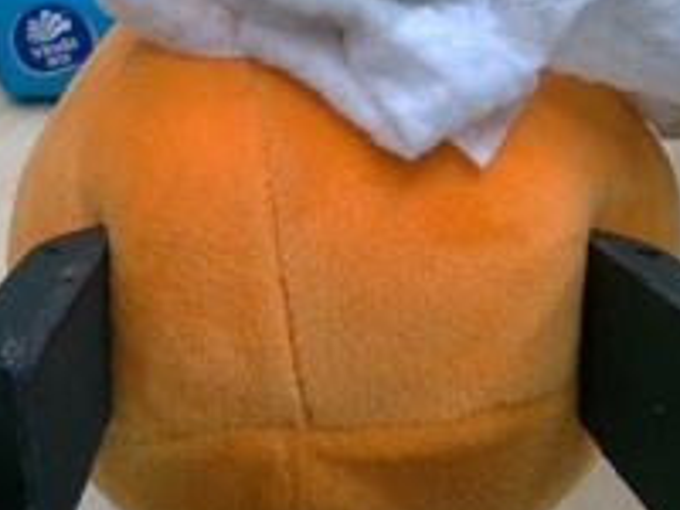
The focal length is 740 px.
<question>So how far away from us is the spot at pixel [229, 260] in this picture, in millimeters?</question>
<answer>About 97 mm.</answer>
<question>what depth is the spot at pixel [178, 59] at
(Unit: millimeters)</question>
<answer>It's 106 mm away.</answer>
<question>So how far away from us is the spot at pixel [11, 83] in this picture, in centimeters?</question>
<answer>Somewhere near 29.2 cm.</answer>
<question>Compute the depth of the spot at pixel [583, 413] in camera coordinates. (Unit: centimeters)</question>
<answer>Roughly 9.7 cm.</answer>
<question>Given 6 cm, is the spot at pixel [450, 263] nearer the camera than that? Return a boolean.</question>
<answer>False</answer>
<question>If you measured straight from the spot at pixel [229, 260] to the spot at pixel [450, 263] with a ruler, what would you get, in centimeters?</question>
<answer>Around 2.9 cm.</answer>
